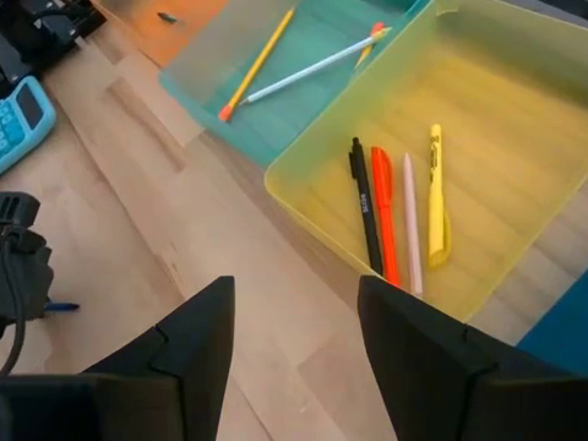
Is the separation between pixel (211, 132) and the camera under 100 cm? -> yes
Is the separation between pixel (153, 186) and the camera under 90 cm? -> yes
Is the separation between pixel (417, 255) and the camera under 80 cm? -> yes
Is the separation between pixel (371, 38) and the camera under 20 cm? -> no
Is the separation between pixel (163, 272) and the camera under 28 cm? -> no
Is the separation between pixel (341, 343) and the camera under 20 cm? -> no
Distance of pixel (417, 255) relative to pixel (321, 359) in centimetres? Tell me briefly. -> Looks like 11.8 cm.
